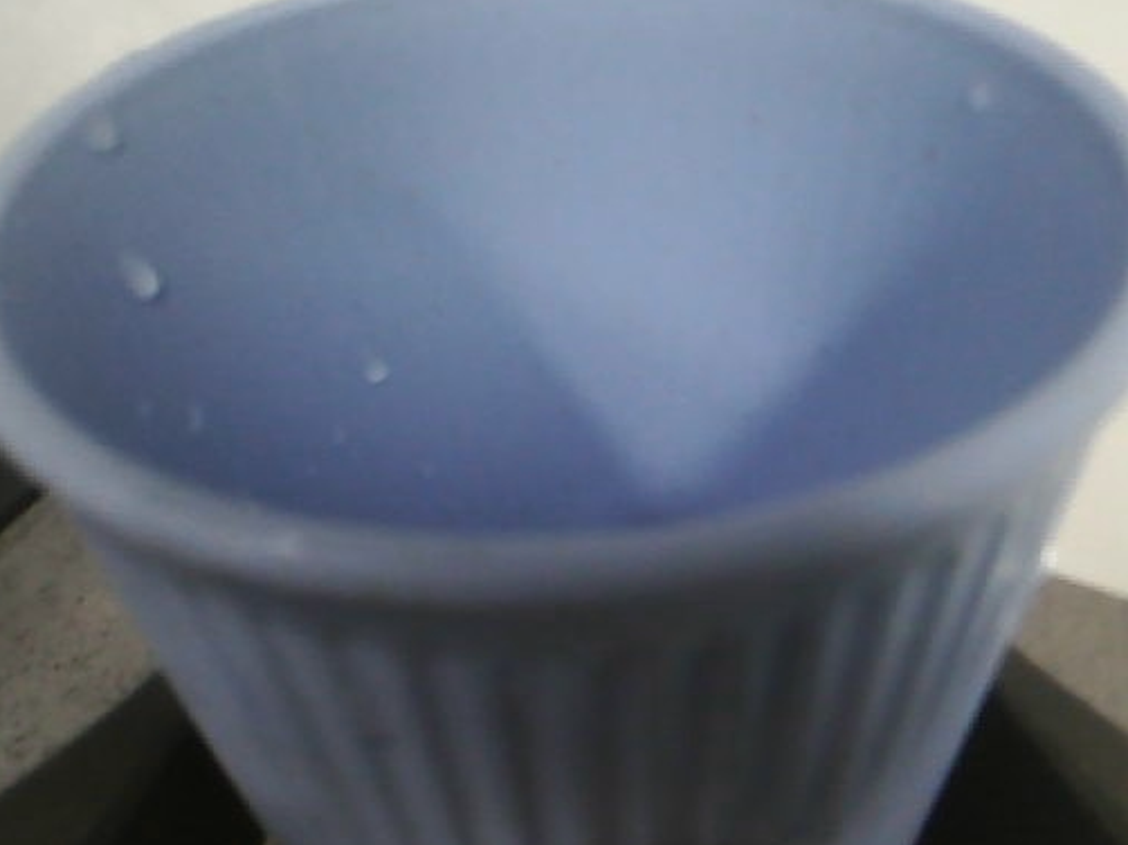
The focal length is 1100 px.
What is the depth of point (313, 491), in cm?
11.8
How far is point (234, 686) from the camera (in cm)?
6.3
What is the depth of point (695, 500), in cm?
13.9
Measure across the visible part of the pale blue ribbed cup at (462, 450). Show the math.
Physical span ≈ 5.8 cm
Endpoints: (7, 450), (1081, 450)
Span in the image = 1081 − 7 = 1074 px
